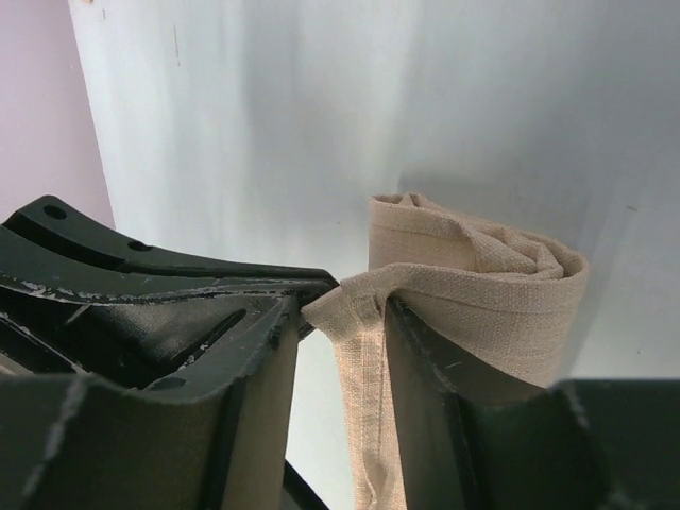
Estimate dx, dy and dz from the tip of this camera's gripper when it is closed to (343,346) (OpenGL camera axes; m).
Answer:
(0.001, -0.019, -0.018)

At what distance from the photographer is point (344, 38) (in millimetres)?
178

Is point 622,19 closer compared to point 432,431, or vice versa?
point 432,431

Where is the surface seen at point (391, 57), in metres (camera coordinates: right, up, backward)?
(0.018, 0.079, -0.164)

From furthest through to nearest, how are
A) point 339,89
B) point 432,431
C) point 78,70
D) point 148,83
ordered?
point 78,70
point 148,83
point 339,89
point 432,431

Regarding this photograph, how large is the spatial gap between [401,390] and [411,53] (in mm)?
122

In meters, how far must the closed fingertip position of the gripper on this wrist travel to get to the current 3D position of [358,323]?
0.01

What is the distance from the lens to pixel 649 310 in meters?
0.12

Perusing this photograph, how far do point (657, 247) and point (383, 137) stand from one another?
107mm

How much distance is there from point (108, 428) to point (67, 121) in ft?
1.88

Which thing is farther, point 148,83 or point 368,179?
point 148,83

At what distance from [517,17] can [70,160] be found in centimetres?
55.0

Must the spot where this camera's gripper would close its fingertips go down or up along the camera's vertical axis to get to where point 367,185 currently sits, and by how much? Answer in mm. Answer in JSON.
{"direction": "up", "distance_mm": 50}

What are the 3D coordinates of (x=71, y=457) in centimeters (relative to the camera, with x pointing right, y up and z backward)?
(-2.2, -1.6, -3.3)

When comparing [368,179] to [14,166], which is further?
[14,166]

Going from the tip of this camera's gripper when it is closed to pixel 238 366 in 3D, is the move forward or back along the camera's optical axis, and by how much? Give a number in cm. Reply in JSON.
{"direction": "back", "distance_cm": 6.4}

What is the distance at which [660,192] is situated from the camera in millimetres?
113

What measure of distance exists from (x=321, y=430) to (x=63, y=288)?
21.6 centimetres

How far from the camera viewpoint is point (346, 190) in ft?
0.67

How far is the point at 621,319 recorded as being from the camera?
0.425ft

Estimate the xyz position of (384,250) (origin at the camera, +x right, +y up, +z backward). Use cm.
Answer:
(1.5, 0.3, -16.3)

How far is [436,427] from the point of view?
0.07 m

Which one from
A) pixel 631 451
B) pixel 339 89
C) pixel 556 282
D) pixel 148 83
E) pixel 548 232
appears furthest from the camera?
pixel 148 83

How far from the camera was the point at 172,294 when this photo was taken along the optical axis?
14.3cm

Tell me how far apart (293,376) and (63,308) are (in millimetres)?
83

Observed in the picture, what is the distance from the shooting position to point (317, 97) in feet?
0.66

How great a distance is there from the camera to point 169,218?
39.6cm
